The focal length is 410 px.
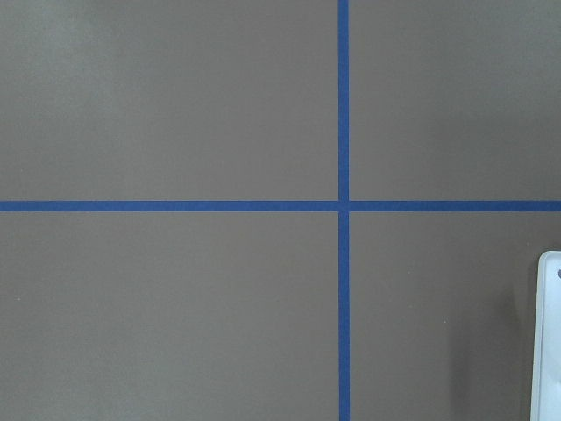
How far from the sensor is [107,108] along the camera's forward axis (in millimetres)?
389

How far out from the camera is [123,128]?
388 mm

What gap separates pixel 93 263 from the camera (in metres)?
0.385

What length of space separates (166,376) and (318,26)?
358 mm

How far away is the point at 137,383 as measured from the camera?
381mm

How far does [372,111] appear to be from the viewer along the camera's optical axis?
380 mm

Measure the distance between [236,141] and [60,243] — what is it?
193mm

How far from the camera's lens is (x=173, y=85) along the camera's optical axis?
0.388 m

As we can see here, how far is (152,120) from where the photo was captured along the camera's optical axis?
38.7 cm

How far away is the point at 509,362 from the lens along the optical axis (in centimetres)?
37.0

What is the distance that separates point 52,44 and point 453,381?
49.4cm

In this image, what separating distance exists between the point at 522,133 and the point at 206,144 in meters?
0.293

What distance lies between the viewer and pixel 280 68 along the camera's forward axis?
38.5cm

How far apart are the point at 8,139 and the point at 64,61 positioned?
0.302 ft

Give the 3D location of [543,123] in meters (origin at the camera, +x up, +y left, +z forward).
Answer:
(0.083, -0.241, 0.374)

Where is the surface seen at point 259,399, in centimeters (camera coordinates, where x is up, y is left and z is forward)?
(-17.2, 2.0, 37.7)

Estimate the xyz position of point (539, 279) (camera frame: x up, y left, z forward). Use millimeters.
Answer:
(-60, -234, 368)

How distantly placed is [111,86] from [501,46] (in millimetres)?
369
